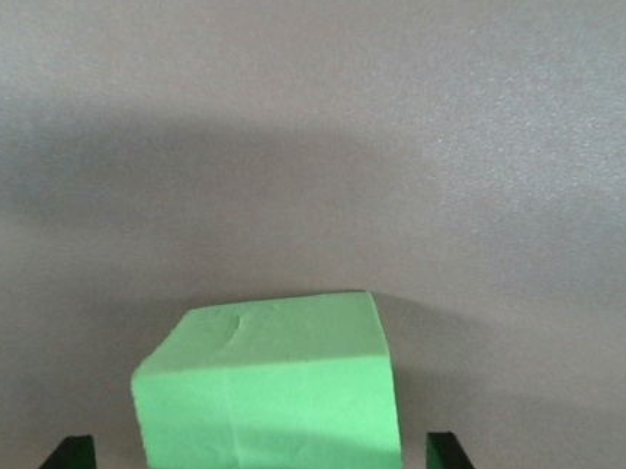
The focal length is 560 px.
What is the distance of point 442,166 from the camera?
17.4 centimetres

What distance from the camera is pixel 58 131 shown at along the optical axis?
0.176 m

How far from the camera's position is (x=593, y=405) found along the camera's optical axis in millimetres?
184

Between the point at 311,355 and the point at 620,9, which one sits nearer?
the point at 311,355

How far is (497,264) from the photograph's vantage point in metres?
0.178

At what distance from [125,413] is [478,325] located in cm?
12.1

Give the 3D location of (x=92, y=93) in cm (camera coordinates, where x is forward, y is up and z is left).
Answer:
(17.4, 4.4, 6.9)

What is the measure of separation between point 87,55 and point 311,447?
5.24 inches

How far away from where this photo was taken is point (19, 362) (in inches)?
7.39

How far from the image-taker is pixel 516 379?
7.22 inches

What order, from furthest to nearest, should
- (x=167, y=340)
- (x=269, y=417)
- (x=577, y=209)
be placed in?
(x=577, y=209)
(x=167, y=340)
(x=269, y=417)

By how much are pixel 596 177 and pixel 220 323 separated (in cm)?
12.2

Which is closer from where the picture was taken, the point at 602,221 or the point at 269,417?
the point at 269,417

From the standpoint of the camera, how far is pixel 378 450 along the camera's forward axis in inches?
4.94

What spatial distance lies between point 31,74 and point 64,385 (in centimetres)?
10.3

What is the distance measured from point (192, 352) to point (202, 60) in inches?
3.49

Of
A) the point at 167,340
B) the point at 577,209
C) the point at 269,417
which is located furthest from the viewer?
the point at 577,209

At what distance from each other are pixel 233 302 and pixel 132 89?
74 mm

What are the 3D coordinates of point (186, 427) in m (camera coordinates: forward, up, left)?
(0.128, -0.044, 0.029)

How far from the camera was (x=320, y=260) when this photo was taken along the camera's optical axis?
17.9cm

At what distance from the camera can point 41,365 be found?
18.8 centimetres

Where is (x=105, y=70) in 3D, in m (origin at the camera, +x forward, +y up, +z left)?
(0.173, 0.051, 0.065)
